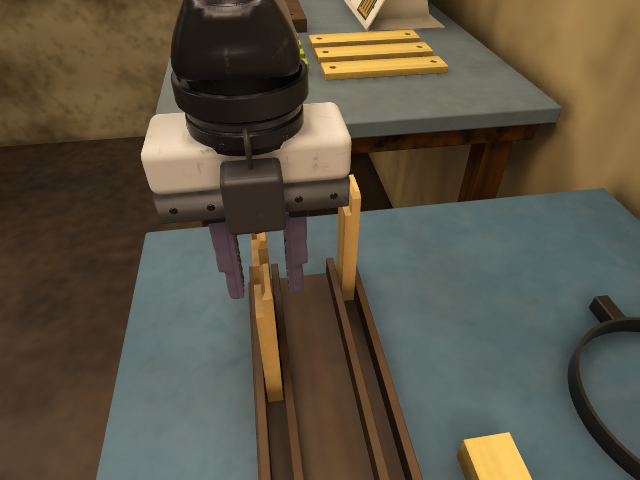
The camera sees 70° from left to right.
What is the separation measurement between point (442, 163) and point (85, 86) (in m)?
1.763

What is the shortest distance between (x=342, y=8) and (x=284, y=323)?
103.6 centimetres

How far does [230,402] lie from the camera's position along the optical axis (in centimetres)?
42.7

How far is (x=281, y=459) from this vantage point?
38.2 centimetres

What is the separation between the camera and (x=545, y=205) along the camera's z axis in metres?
0.657

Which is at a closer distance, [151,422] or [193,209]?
[193,209]

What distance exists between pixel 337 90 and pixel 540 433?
62.5cm

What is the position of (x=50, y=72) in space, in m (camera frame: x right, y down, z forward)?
(-1.245, -0.774, 2.093)

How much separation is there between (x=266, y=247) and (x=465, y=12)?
3.328 feet

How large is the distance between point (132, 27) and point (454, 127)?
1.820m

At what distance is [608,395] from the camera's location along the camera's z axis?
432mm

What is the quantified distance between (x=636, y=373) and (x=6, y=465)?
4.416 ft

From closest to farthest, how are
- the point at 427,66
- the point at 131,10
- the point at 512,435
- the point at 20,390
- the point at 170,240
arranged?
the point at 512,435 < the point at 170,240 < the point at 427,66 < the point at 20,390 < the point at 131,10

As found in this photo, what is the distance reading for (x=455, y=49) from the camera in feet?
3.197

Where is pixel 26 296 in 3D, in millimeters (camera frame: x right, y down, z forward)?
(-994, 191, 1533)

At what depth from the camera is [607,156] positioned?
2.317 ft

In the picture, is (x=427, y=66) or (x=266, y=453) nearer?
(x=266, y=453)

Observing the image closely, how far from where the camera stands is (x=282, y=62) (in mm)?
203

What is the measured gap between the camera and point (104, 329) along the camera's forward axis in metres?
1.429

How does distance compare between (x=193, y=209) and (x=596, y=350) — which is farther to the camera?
(x=596, y=350)

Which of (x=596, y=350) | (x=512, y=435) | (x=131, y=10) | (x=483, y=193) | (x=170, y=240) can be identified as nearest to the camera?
(x=512, y=435)

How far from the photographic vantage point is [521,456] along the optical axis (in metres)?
0.389

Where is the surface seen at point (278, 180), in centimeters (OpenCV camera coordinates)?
(-2.1, -3.0, 22.7)
